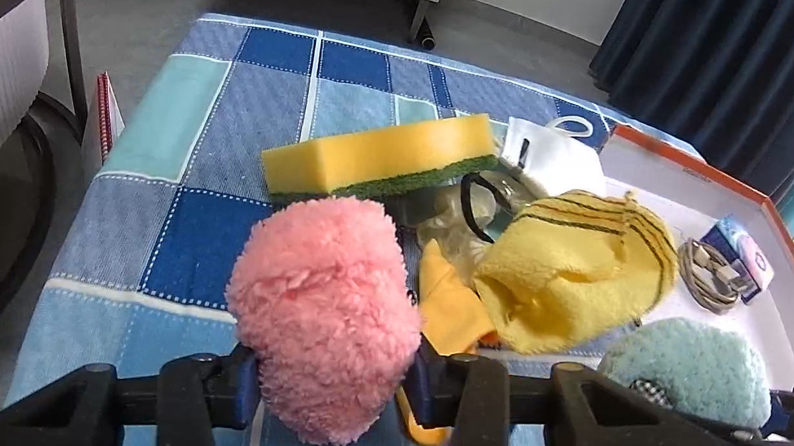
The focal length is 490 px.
Q: check: width of the fluffy pink plush < 7 centimeters? Answer yes or no.
A: Yes.
